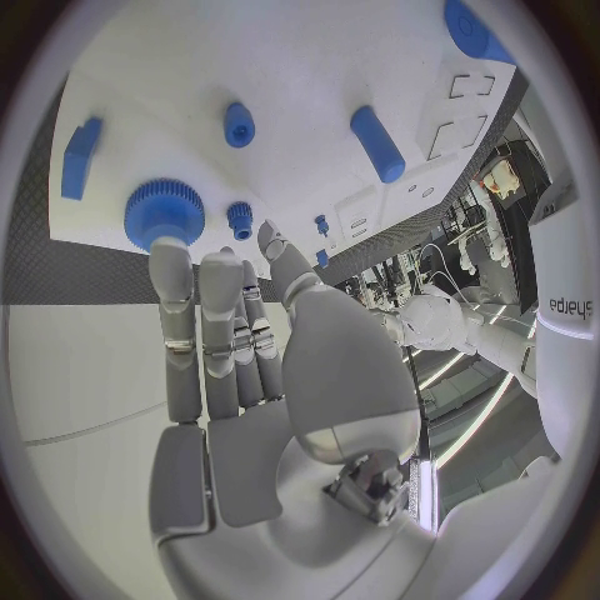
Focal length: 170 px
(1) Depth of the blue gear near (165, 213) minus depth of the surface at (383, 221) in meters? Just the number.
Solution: -0.174
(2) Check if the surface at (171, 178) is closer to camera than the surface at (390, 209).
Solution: yep
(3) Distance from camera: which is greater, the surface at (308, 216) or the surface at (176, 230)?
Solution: surface at (308, 216)
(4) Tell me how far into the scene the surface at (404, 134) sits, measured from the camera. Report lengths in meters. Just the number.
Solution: 0.097
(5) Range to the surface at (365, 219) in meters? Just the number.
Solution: 0.226
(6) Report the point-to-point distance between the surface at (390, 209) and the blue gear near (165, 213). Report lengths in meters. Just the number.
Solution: 0.278
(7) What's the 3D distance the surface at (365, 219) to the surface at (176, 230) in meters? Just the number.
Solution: 0.234
